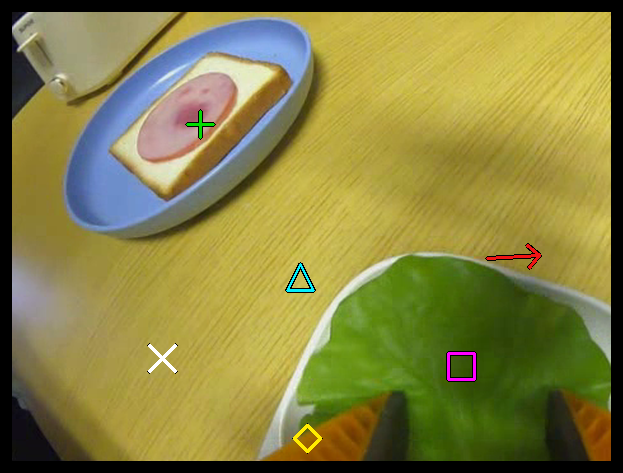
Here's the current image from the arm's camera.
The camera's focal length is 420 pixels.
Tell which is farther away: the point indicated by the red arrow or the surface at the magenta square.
My answer is the point indicated by the red arrow.
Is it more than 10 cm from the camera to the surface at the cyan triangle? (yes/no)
yes
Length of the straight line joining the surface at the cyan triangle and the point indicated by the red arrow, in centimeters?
Best guess: 11.7 cm.
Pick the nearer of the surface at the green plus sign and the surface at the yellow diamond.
Pretty sure it's the surface at the yellow diamond.
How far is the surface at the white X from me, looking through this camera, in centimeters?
Roughly 22.5 cm from the viewpoint.
